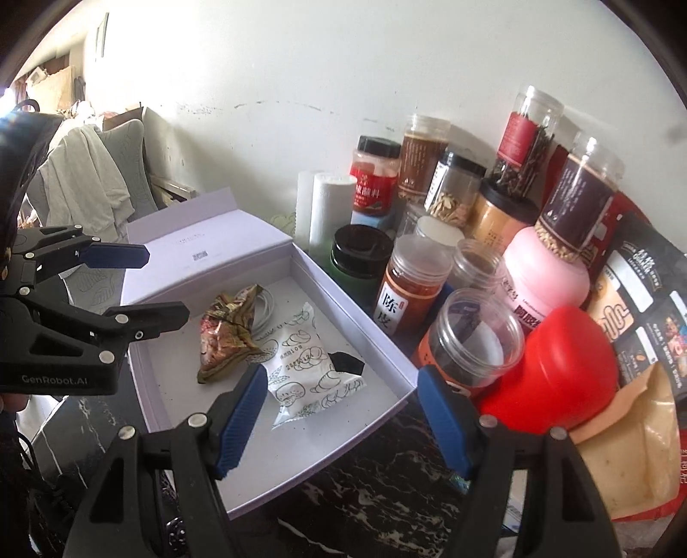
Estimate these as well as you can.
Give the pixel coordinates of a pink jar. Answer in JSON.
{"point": [545, 275]}
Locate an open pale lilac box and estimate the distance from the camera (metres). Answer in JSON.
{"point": [343, 309], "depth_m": 0.29}
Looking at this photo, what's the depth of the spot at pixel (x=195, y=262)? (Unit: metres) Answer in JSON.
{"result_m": 0.28}
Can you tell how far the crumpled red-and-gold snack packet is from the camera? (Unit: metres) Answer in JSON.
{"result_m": 0.22}
